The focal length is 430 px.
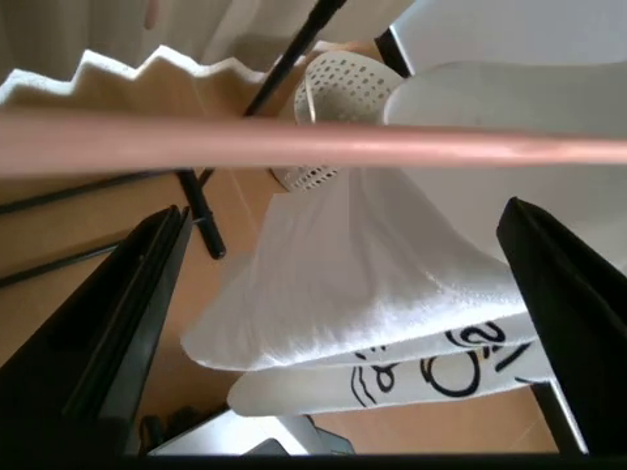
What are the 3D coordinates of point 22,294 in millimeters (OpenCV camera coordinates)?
(-649, 133, 937)

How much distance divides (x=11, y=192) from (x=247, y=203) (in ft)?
1.912

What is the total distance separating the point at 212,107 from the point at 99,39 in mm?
355

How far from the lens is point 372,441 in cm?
124.5

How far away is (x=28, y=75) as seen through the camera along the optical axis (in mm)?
1024

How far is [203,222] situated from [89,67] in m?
0.512

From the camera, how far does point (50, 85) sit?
1.068 meters

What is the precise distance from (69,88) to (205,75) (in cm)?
37.9

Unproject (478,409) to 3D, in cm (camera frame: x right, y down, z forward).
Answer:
(56.2, 59.5, 144.3)

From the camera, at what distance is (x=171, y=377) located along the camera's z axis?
3.387 ft

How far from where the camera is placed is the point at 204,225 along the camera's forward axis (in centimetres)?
117.4

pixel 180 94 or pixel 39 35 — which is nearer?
pixel 39 35

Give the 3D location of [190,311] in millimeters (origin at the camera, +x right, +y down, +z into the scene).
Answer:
(-322, 199, 1101)

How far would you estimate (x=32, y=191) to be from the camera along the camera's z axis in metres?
1.008

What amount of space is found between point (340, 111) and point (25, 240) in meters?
0.929

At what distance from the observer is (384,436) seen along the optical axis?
1266 millimetres

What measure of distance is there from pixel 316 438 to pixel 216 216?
0.639 metres

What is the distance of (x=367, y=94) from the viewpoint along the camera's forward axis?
1.292 metres

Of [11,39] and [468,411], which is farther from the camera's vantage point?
[468,411]

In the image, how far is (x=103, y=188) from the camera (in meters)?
1.086
